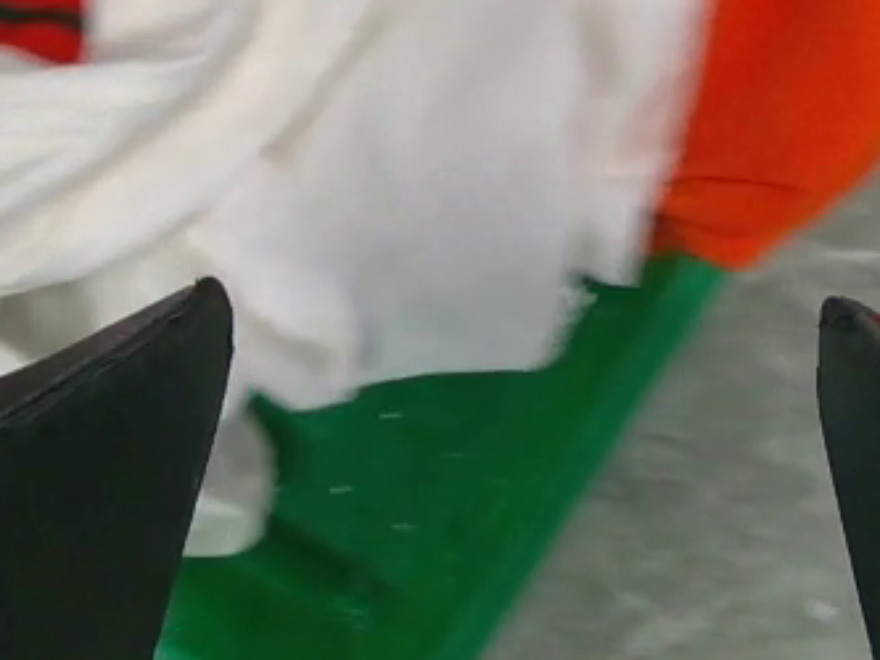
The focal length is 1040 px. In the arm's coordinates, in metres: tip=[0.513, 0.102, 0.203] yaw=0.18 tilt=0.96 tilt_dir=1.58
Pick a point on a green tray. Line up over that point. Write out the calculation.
Green tray: at (329, 642)
Going straight down, the gripper lands at: (422, 288)
Offset right in the picture: about -0.020 m
Offset up in the picture: about -0.105 m
Picture right, in the arm's axes = (cos(yaw), sin(yaw)) = (cos(0.18), sin(0.18)) = (0.984, 0.179)
Picture up, in the arm's axes = (-sin(yaw), cos(yaw)) = (-0.179, 0.984)
Move = offset right * picture right + offset up * picture up = -0.020 * (0.984, 0.179) + (-0.105) * (-0.179, 0.984) = (-0.001, -0.107) m
New position = tip + move = (0.513, 0.102) + (-0.001, -0.107) = (0.512, -0.005) m
Length of the move = sqrt((-0.001)^2 + (-0.107)^2) = 0.107 m
Lined up to begin with (within 0.02 m)? 0.107 >= 0.02, so no
